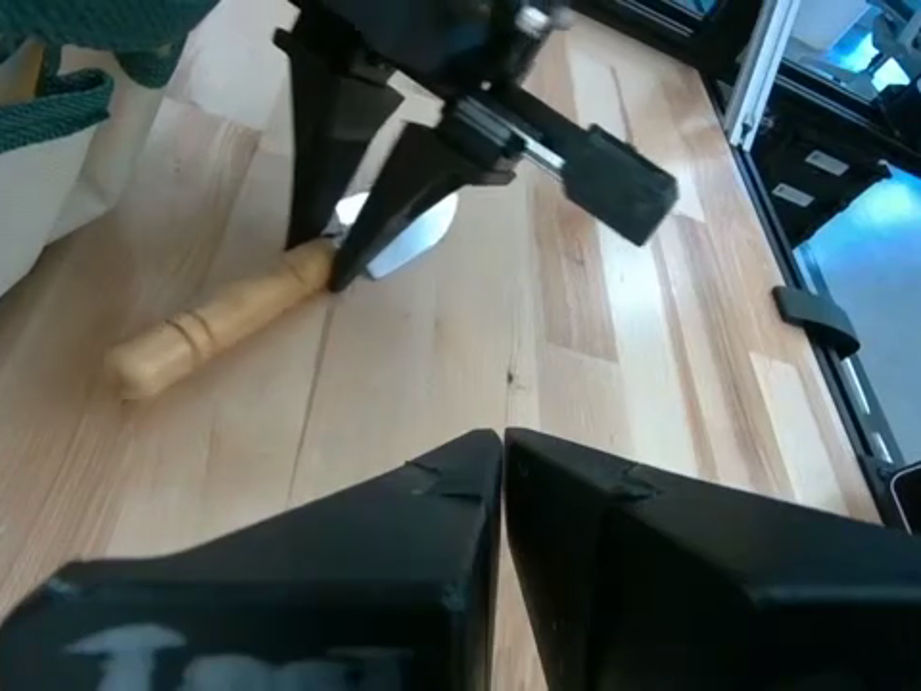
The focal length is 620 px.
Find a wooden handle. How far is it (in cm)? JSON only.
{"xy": [154, 361], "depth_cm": 18.4}
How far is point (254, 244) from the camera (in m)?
0.239
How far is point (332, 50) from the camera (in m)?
0.191
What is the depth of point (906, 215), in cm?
296.0
